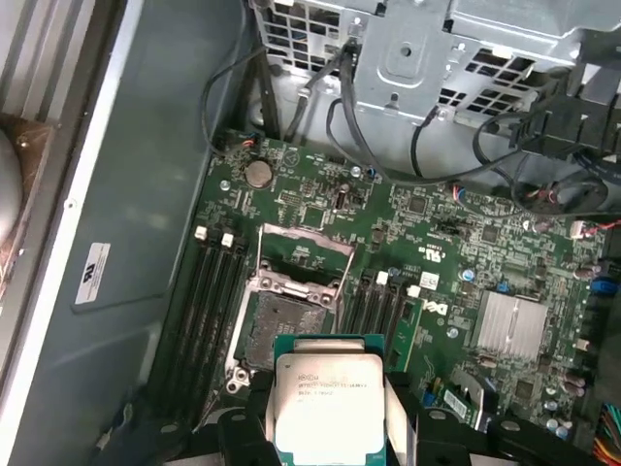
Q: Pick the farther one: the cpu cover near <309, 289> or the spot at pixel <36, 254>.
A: Farther: the cpu cover near <309, 289>
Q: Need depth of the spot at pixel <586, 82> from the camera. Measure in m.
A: Its depth is about 0.222 meters.
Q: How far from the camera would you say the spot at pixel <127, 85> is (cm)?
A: About 17.3 centimeters.
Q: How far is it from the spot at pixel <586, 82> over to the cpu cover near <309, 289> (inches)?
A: Straight line: 8.5 inches.
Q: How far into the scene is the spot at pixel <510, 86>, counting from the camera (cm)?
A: Around 25.4 centimeters.
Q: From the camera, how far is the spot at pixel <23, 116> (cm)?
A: 33.1 centimeters or so.
